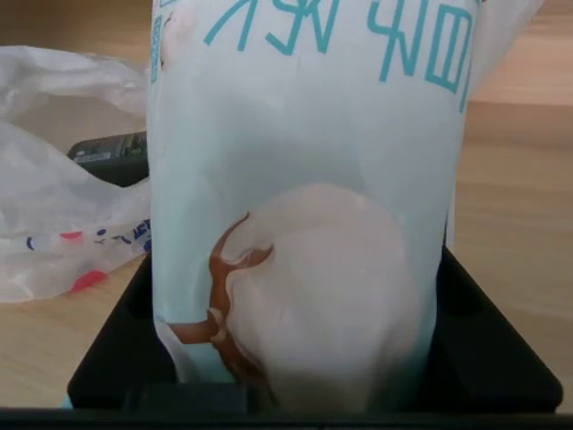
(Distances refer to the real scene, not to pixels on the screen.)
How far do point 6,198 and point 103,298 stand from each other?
0.083 metres

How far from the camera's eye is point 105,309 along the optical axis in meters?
0.246

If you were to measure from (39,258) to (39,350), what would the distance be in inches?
2.22

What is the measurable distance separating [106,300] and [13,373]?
6.3cm

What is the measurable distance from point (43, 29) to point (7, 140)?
1.904 feet

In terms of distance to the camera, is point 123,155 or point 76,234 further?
point 123,155

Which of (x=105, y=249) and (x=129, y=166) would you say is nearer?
(x=105, y=249)

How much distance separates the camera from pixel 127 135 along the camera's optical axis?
0.369 metres

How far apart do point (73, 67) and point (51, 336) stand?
0.862ft

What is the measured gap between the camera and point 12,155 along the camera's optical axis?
8.66 inches

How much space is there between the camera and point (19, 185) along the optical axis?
21.7 cm

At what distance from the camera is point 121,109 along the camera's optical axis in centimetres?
36.2

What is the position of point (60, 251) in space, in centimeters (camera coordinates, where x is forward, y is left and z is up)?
(22.4, 13.5, -2.2)

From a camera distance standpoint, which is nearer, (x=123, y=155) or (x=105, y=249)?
(x=105, y=249)

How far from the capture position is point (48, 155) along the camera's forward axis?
0.228 meters

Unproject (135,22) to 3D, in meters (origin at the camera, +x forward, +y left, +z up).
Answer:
(0.599, 0.238, 0.304)

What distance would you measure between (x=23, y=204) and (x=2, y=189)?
14 mm

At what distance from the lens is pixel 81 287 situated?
0.241 meters

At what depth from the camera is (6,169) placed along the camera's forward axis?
0.710ft

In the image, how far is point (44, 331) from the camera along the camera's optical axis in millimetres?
227

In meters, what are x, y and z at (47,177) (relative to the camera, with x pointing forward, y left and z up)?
(0.225, 0.143, 0.022)
